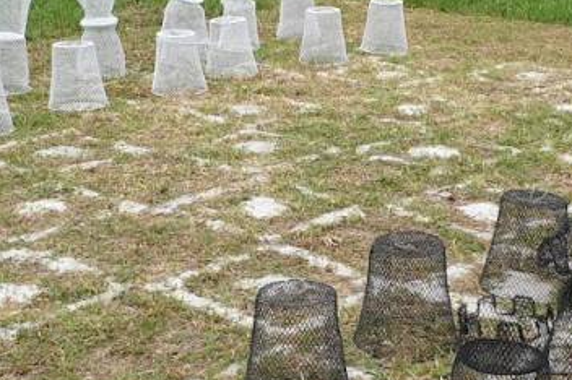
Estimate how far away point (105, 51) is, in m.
6.789
